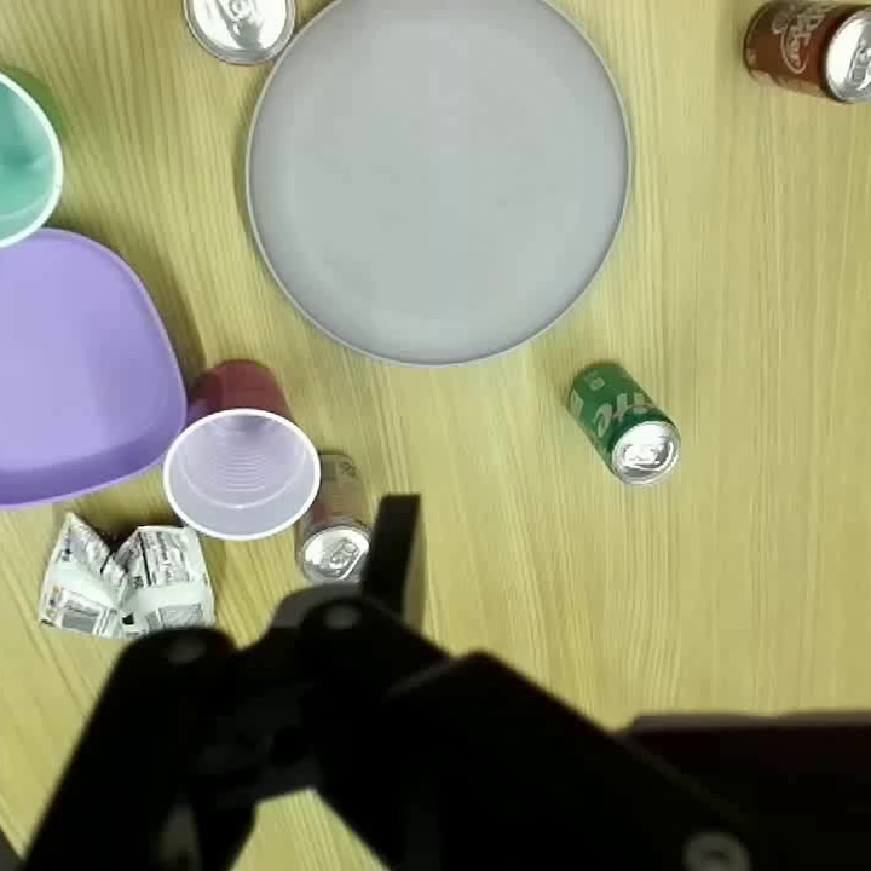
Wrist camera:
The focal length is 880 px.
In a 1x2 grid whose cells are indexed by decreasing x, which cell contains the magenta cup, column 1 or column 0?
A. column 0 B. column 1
B

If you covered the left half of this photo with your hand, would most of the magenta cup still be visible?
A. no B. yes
A

